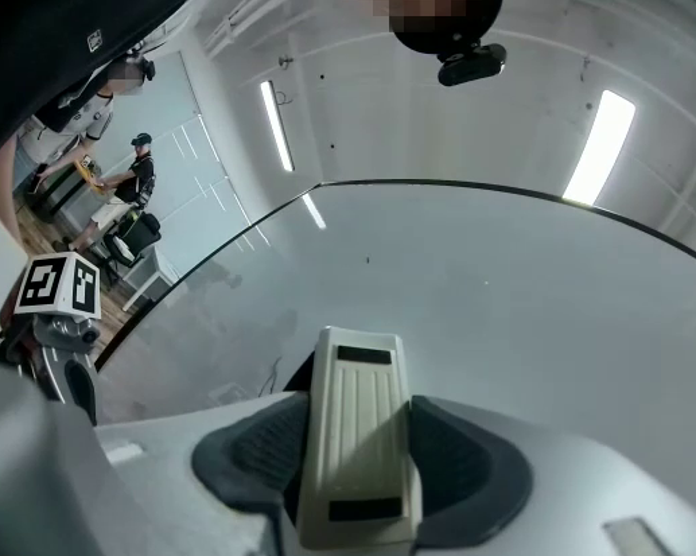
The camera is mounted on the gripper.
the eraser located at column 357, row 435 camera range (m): 0.08
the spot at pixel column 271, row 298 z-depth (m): 0.25
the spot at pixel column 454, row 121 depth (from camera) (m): 1.50
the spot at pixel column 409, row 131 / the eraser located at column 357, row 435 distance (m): 2.50
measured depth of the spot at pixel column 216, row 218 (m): 3.51
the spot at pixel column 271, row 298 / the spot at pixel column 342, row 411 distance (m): 0.20
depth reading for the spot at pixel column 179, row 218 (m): 2.96
